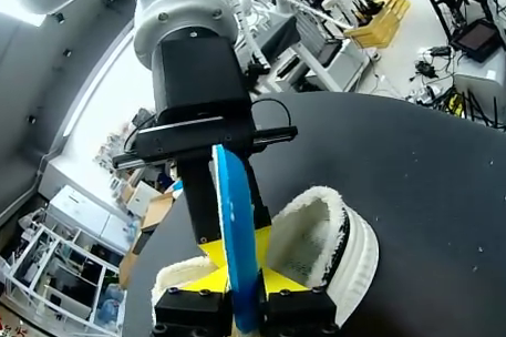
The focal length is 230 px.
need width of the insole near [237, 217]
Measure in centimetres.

The width across the insole near [237, 217] works out to 1.3 cm.

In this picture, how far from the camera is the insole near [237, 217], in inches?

The range from the camera to the insole near [237, 217] is 3.7 in.

